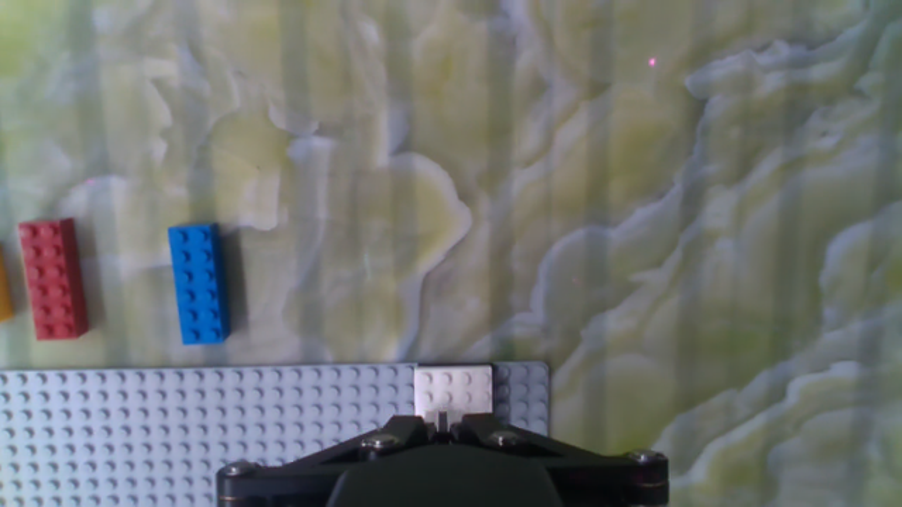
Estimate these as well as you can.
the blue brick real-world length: 0.046 m
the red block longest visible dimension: 0.046 m
